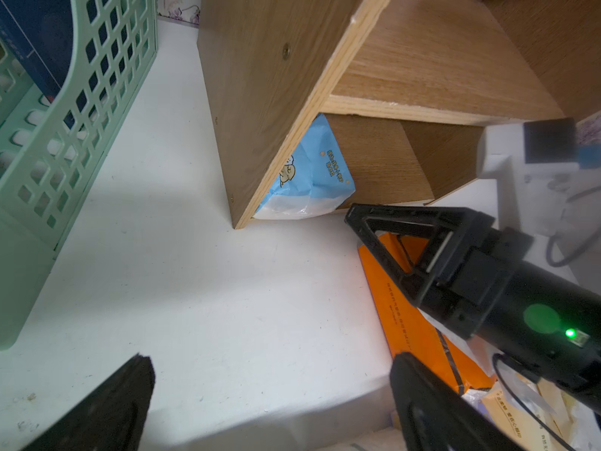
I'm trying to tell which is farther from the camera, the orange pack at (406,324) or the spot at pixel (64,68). Between the orange pack at (406,324) and the spot at pixel (64,68), the object deeper in the scene is the orange pack at (406,324).
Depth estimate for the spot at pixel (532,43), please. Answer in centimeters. The depth of the spot at pixel (532,43) is 30.3 centimeters.
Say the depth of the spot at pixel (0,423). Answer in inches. From where the picture was taken, the spot at pixel (0,423) is about 5.8 inches away.
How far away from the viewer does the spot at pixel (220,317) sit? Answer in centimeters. The depth of the spot at pixel (220,317) is 23.1 centimeters.
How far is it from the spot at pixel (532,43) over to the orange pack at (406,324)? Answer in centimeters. Going straight from the spot at pixel (532,43) to the orange pack at (406,324) covers 31.8 centimeters.
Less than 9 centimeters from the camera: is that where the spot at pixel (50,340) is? No.
